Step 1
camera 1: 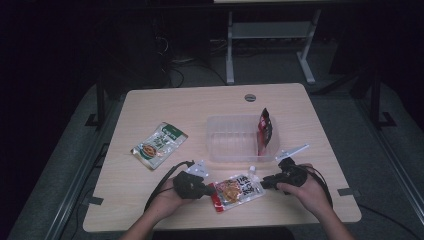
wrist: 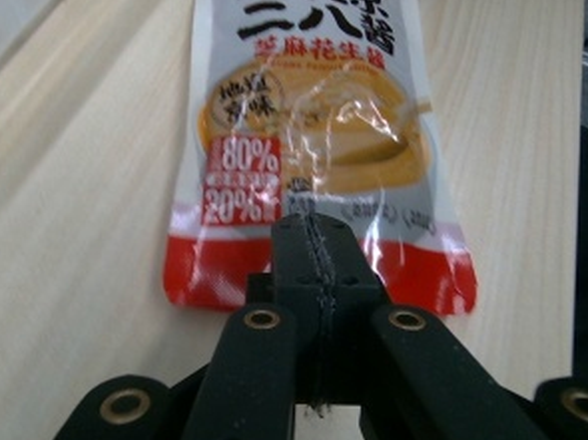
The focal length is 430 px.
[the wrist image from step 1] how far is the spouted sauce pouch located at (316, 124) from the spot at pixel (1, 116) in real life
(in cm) 10.0 cm
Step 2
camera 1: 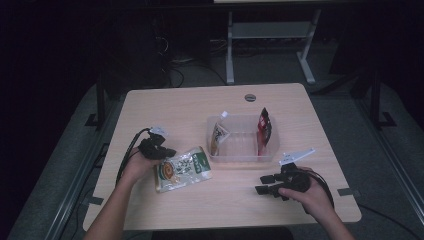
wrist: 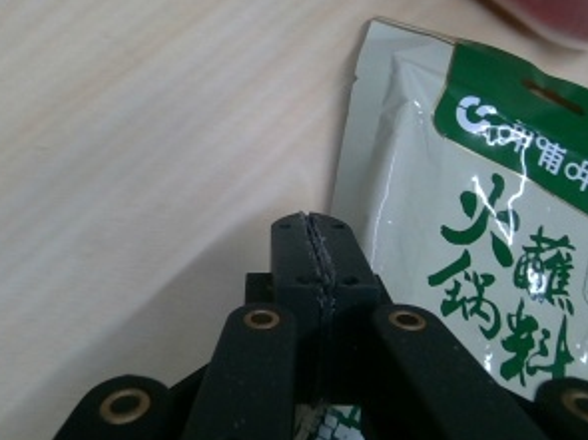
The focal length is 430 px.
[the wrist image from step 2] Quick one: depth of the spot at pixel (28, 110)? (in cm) 12.3 cm
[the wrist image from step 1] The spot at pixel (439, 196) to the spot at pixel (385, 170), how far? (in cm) 2.5 cm
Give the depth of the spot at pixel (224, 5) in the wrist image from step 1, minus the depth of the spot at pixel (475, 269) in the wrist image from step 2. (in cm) 2.3 cm
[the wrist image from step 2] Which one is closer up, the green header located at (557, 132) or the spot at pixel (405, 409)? The spot at pixel (405, 409)
